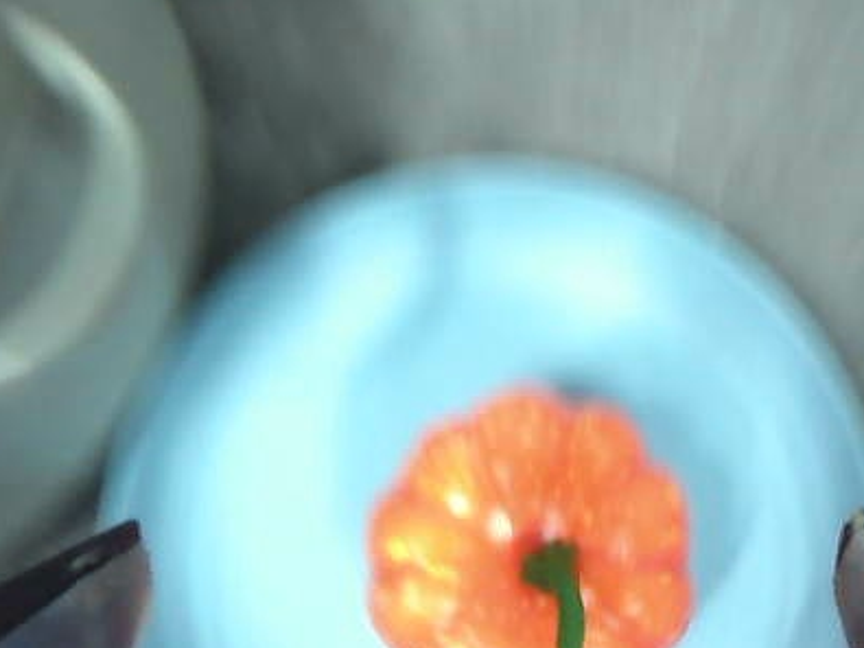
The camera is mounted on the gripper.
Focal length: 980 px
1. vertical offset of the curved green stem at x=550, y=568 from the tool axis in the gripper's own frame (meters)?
down by 0.05 m
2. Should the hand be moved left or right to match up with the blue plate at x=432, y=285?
left
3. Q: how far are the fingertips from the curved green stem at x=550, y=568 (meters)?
0.08 m
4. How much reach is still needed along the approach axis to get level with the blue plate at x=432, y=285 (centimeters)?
16 cm
